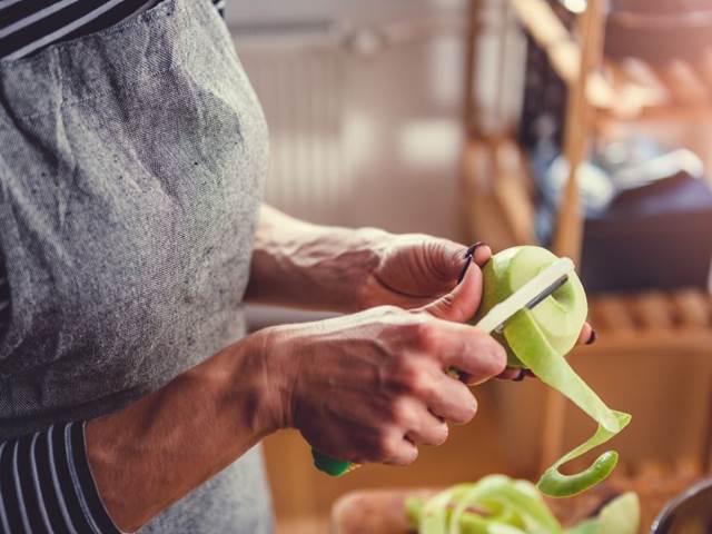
need distance the vegetable peeler at (x=487, y=327) to the surface at (x=256, y=374)
In inches, please. Number only. 5
Give me the range from the camera to the vegetable peeler. In inches, please. Number only. 33
Find the distance between the surface at (x=233, y=280) and the surface at (x=300, y=417). In inches, please. Number only. 7
Please tell me the depth of the surface at (x=198, y=199) as seen from the camera. In inches, please. Number only. 36
Range to the surface at (x=300, y=417), in inches? Number only. 33
Which of the two, the surface at (x=256, y=374) or the surface at (x=233, y=280), is further from the camera? surface at (x=233, y=280)
